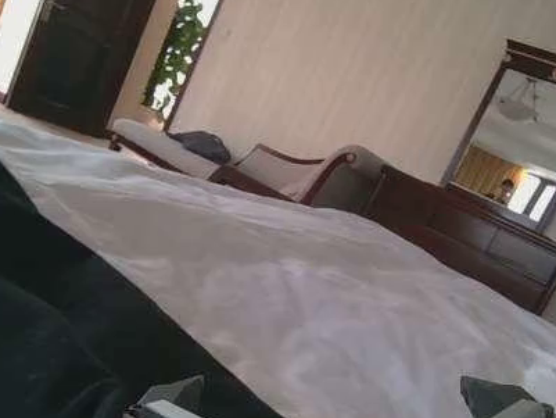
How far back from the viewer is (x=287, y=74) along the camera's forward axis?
165.96 inches

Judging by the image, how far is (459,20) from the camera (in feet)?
11.795

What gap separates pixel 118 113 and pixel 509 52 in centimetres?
349.9

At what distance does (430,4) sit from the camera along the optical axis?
371.5 cm

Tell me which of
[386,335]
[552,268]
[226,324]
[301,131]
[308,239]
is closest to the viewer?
[226,324]

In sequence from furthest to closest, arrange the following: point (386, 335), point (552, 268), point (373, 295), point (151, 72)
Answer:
1. point (151, 72)
2. point (552, 268)
3. point (373, 295)
4. point (386, 335)

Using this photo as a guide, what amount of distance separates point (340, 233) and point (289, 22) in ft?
11.604

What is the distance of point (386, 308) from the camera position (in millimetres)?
618

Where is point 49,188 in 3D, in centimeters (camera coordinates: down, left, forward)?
(-1.7, 20.0, 49.0)

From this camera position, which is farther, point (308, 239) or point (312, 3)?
point (312, 3)

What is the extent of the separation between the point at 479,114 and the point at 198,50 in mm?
2411

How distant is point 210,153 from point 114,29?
186.1 cm

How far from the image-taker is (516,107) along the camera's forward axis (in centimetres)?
329.8

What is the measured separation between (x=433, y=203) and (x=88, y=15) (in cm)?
333.5

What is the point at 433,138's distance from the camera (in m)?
3.583

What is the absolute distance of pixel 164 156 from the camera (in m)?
3.736

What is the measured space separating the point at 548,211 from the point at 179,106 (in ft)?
9.910

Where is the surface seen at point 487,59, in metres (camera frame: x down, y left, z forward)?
(-0.946, -1.332, 3.472)

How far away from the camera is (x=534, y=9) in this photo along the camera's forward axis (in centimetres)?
336.7

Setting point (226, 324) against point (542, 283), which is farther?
point (542, 283)

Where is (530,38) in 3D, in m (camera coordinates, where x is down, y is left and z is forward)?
(-1.047, -1.556, 3.359)

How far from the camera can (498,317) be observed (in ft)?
3.166

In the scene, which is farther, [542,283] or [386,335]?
[542,283]
